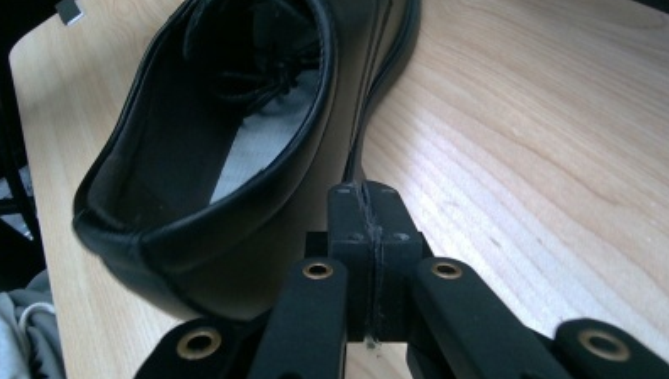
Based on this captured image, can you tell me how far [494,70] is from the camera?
0.20 m

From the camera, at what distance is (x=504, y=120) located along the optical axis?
0.18m

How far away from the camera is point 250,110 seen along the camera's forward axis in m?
0.23

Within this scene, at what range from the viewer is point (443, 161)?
183 mm

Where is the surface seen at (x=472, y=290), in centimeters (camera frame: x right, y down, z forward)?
(2.5, 1.8, 6.6)

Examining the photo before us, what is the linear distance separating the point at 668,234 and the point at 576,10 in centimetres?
13.1

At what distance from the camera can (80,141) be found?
27.3 cm

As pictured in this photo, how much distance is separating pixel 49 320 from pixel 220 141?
155 mm

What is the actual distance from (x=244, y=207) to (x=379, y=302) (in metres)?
0.04

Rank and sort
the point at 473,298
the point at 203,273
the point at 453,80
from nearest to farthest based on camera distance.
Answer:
1. the point at 473,298
2. the point at 203,273
3. the point at 453,80

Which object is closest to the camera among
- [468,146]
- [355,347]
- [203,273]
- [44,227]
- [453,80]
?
[203,273]

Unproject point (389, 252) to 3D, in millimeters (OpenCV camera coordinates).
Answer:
(11, 13, 77)

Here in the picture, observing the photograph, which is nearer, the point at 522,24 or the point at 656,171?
the point at 656,171

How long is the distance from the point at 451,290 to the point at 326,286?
2.2 cm

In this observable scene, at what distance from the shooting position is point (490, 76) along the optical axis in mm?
199

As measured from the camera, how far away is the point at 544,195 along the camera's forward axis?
16.2 centimetres

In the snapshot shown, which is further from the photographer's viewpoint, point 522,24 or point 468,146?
point 522,24

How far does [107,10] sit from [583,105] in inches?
16.07

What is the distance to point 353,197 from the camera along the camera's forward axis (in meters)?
0.10

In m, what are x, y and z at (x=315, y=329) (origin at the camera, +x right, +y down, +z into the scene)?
(-0.003, 0.021, 0.056)

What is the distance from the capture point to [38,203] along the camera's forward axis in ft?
0.84

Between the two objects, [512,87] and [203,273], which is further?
[512,87]

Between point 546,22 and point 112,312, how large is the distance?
0.29m
